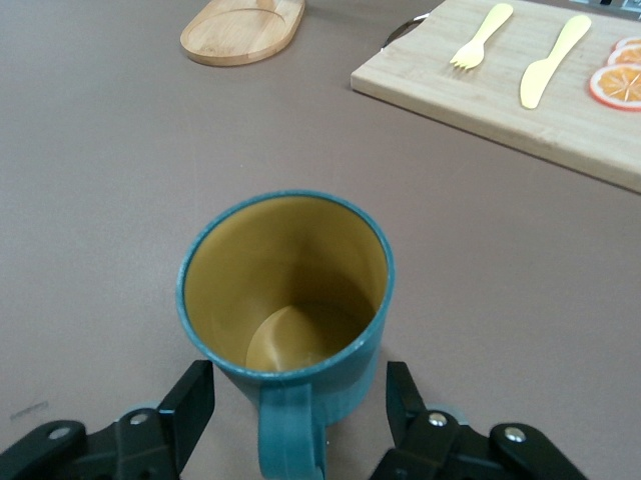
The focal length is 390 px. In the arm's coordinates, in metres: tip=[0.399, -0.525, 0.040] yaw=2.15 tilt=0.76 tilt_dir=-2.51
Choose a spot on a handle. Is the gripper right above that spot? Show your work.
Handle: pixel (291, 440)
Spot straight below the gripper: (310, 421)
Gap right in the picture ≈ 0.002 m
Gap up in the picture ≈ -0.025 m
Picture right, in the arm's axes = (cos(yaw), sin(yaw)) = (cos(2.15), sin(2.15)) = (-0.547, 0.837)
Picture up, in the arm's axes = (-sin(yaw), cos(yaw)) = (-0.837, -0.547)
Move = gap right * picture right + gap up * picture up = 0.002 * (-0.547, 0.837) + (-0.025) * (-0.837, -0.547) = (0.020, 0.015) m
Goal = tip + move = (0.399, -0.525) + (0.020, 0.015) = (0.419, -0.510) m
Distance to move = sqrt(0.020^2 + 0.015^2) = 0.025 m
Lined up (within 0.02 m)? 0.025 >= 0.02, so no
